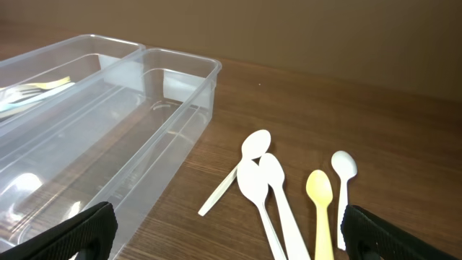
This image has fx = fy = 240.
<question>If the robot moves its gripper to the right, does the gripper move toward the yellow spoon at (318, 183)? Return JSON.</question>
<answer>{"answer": true}</answer>
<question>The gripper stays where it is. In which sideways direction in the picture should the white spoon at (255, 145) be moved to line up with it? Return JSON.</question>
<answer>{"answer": "left"}</answer>
